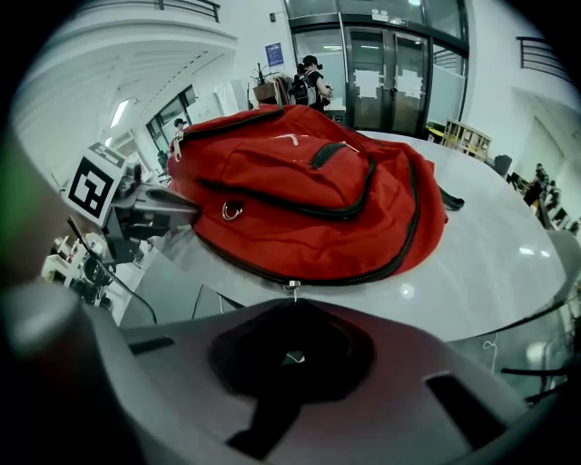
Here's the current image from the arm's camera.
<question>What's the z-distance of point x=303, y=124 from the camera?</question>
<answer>about 209 mm</answer>
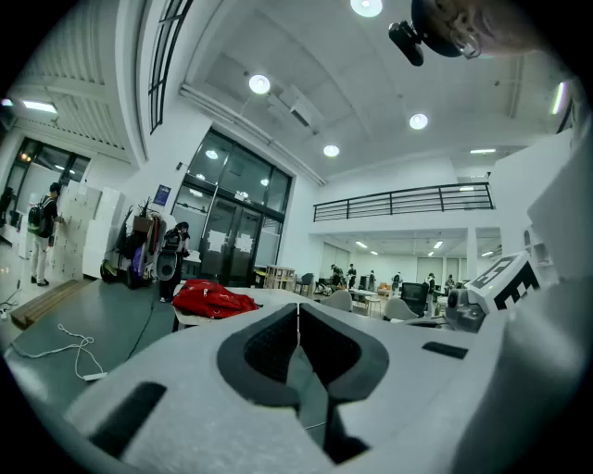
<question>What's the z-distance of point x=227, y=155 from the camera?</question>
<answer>about 3753 mm</answer>
